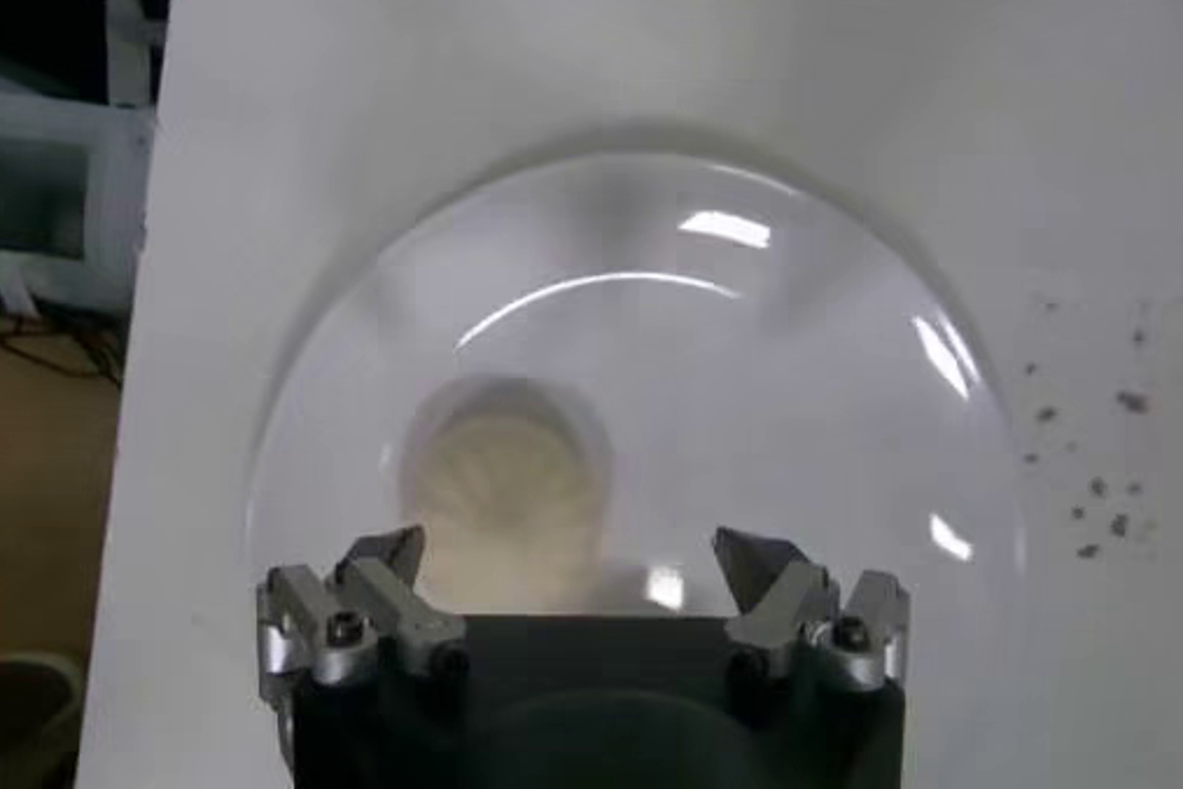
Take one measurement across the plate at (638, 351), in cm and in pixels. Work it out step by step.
True span ≈ 30.4 cm
Opposite edges: (320, 317), (1024, 538)
Span in pixels = √((1024 − 320)² + (538 − 317)²) = 738 px
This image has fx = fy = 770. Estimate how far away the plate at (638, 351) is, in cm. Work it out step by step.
Distance from the camera = focal length × true span ÷ span in pixels = 770 × 30.4 ÷ 738 = 31.7 cm
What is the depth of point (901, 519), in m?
0.330
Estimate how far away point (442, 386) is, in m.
0.321
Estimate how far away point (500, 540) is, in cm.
29.3
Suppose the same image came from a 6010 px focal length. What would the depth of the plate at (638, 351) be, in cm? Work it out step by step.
Distance from the camera = focal length × true span ÷ span in pixels = 6010 × 30.4 ÷ 738 = 247.6 cm
